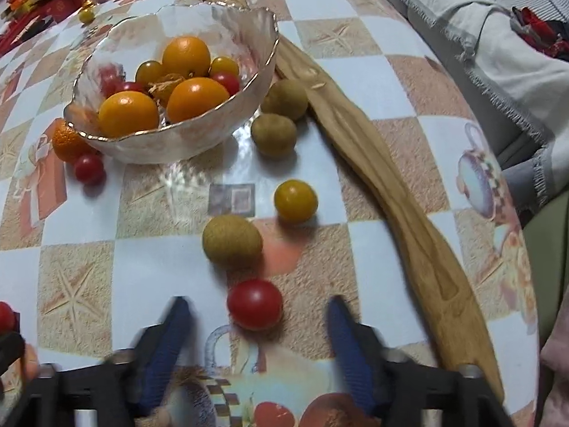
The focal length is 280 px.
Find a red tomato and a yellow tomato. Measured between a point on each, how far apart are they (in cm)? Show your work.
Red tomato: pixel (254, 304), depth ≈ 11.0 cm
Yellow tomato: pixel (295, 200), depth ≈ 12.2 cm
Gap in the image plane ≈ 4.7 cm
Depth gap = 12.2 - 11.0 = 1.2 cm
Straight-line distance = sqrt(gap in the image plane^2 + depth gap^2) = sqrt(4.7^2 + 1.2^2) = 4.9 cm
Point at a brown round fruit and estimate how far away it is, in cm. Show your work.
Location: (231, 241)
Edge pixels: (202, 243), (263, 243)
Size in pixels = 263 - 202 = 61 px
Actual size ≈ 2.6 cm
Depth = focal length * actual size / size in pixels = 280 * 2.6 / 61 = 11.9 cm
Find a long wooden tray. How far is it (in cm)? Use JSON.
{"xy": [399, 213], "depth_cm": 12.3}
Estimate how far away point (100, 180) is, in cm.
15.2
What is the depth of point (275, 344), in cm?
11.9
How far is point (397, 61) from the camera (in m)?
0.17
